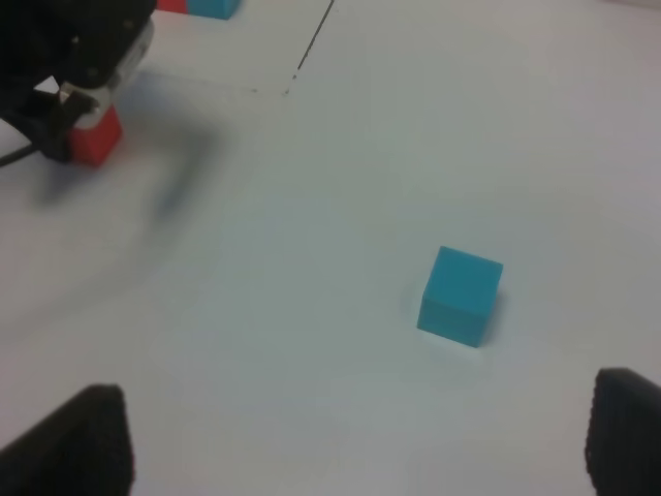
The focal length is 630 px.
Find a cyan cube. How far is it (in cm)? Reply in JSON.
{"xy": [462, 286], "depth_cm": 40.2}
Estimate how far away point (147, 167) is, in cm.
53.2
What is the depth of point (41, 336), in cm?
42.7
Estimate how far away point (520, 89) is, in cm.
60.5
